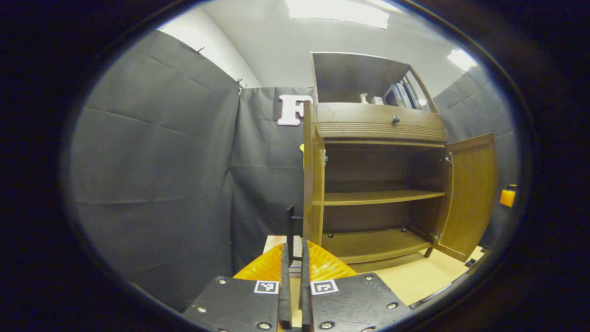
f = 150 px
(1) how much deeper in the frame is the surface at (216, 122) than the surface at (404, 139)
Round it.
Solution: 51 cm
(2) Give the depth of the surface at (212, 159) relative to the camera. Round it.
Solution: 90 cm
(3) How far back from the lens is the surface at (253, 144)? Round it.
Solution: 116 cm
(4) Is the surface at (319, 103) farther from the camera than the surface at (267, 100), or is it the other way around?
Solution: The surface at (267, 100)
(5) the depth at the surface at (376, 224)? Round it.
Solution: 79 cm
